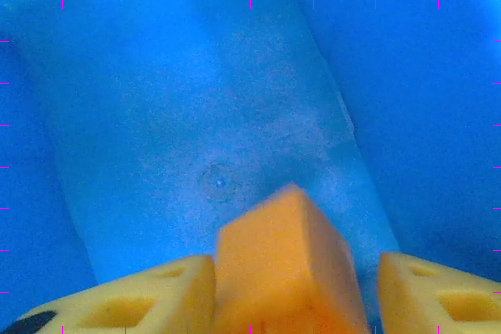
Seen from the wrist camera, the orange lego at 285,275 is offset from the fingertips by 0.2 cm left.
